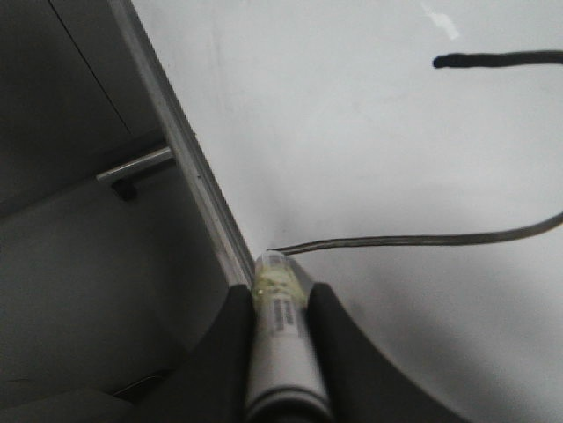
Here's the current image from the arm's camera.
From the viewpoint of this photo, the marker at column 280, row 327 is 3.6in away.
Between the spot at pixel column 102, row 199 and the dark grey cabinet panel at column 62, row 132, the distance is 8.4in.
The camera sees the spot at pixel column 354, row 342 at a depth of 3.3in.
